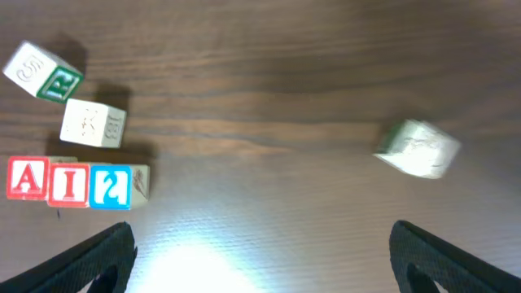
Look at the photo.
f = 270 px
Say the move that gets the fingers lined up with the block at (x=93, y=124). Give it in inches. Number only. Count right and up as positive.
(-4.6, 0.3)

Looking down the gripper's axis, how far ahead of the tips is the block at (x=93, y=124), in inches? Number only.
4.0

